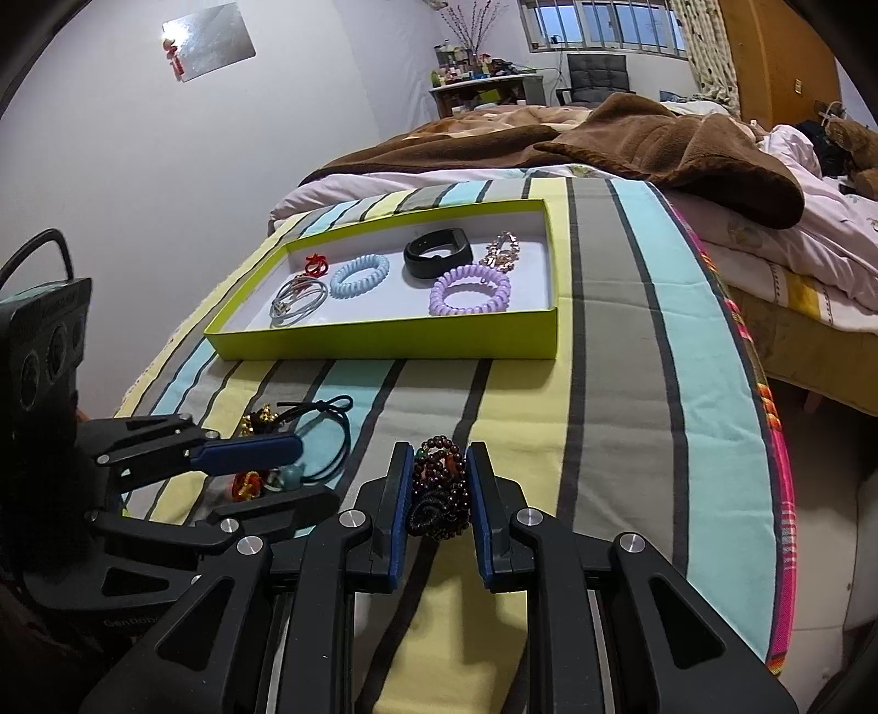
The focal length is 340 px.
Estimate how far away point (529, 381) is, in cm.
17.0
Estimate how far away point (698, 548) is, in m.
0.088
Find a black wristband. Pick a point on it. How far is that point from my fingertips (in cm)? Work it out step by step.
Where the fingertips would meet: pixel (439, 462), depth ≈ 12.9 cm
Black wristband: pixel (422, 266), depth ≈ 24.6 cm
Forward = object depth - fingertip depth = 24.6 - 12.9 = 11.7 cm
Right of the fingertips ≈ -1.2 cm
Down from the fingertips ≈ -11.3 cm
Straight-line distance = sqrt(forward^2 + right^2 + down^2) = sqrt(11.7^2 + (-1.2)^2 + (-11.3)^2) = 16.3 cm
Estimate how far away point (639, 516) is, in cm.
10.8
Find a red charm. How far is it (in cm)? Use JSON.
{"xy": [315, 268], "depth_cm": 31.7}
